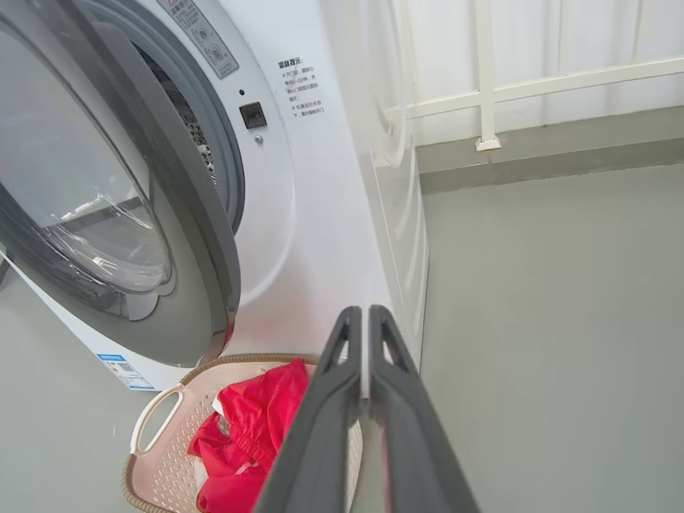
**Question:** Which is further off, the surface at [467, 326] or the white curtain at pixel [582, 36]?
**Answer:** the white curtain at pixel [582, 36]

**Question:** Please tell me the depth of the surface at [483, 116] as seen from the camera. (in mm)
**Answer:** ~1281 mm

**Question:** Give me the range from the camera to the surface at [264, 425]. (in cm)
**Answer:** ~51.5 cm

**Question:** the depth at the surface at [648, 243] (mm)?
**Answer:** ~790 mm

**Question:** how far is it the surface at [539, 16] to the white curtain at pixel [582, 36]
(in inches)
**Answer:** ~5.9 in

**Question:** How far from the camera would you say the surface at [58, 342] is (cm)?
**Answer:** ~110.5 cm

